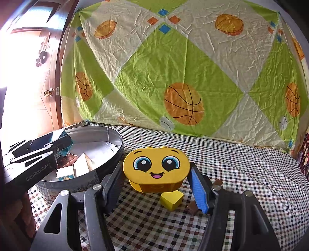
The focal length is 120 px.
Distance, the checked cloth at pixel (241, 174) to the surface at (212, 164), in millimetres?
90 millimetres

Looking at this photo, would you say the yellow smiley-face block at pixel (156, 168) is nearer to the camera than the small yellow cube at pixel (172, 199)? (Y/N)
Y

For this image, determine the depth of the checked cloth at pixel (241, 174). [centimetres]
23.7 centimetres

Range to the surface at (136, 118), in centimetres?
52.2 centimetres

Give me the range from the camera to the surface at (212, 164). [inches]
11.6 inches

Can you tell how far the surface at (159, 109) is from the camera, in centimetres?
46.1 centimetres

